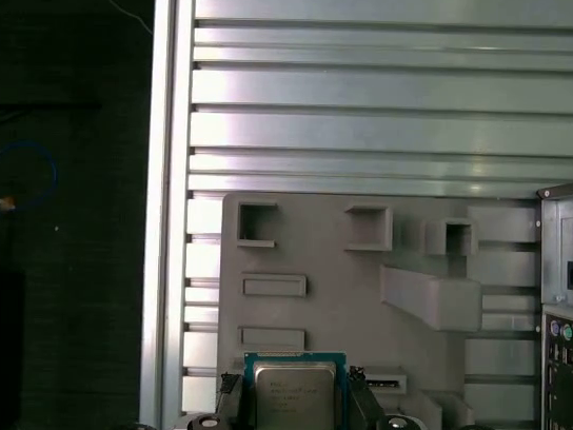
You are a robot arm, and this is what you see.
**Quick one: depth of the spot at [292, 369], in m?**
That's 0.147 metres.

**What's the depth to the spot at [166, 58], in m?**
Maybe 0.384 metres.

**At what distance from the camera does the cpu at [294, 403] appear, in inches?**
I'd estimate 5.7 inches.

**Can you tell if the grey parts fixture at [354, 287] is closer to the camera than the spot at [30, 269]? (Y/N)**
Y

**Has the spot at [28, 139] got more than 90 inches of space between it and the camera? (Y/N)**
N

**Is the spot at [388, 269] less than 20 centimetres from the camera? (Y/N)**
N

